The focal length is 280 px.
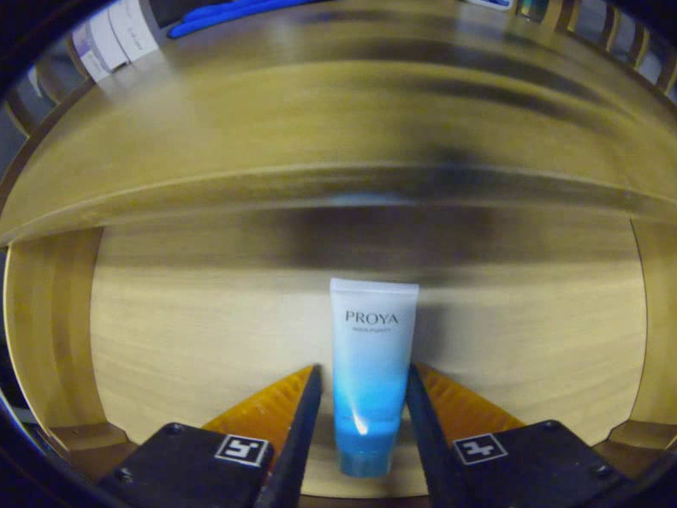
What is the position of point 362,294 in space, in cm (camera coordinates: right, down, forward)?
(0.9, 1.8, 10.8)

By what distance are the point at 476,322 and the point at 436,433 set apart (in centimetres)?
7.9

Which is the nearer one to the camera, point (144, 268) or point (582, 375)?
point (582, 375)

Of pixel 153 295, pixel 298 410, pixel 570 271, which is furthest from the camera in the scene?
pixel 153 295

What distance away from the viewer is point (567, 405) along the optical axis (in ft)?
0.345

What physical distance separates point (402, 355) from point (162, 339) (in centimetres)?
15.5

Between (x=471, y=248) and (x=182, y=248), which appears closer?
(x=471, y=248)

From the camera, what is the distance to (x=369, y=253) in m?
0.149

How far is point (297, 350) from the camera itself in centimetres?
14.0

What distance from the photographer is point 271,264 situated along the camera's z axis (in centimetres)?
15.5

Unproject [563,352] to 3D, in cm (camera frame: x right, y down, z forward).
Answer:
(14.0, 7.1, 11.8)

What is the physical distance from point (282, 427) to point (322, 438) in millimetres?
68

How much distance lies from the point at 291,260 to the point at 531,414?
187 mm

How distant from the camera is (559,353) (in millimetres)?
119

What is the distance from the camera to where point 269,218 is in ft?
0.531

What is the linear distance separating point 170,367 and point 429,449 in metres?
0.164

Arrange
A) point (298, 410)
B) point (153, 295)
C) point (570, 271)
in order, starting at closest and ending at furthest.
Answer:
1. point (298, 410)
2. point (570, 271)
3. point (153, 295)

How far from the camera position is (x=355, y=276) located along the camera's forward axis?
0.147m

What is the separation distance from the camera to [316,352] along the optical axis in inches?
5.48

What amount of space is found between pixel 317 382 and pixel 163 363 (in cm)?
11.2

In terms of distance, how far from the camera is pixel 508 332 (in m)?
0.128

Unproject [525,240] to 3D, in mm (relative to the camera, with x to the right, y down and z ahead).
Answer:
(114, -11, 141)
